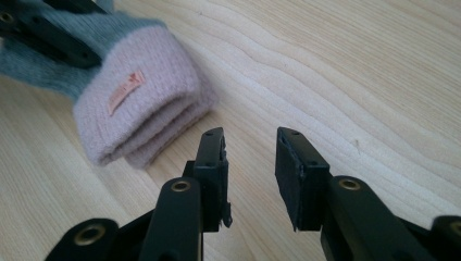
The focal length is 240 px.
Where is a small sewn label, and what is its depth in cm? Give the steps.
Position in the image: (135, 81)
Opposite edges: (108, 108), (142, 74)
Size in pixels = √((142 − 108)² + (108 − 74)²) = 48 px
Actual size ≈ 2.9 cm
Distance from the camera = focal length × actual size / size in pixels = 240 × 2.9 / 48 = 14.5 cm
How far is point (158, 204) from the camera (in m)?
0.061
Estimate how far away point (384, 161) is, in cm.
15.1
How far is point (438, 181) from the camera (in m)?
0.144
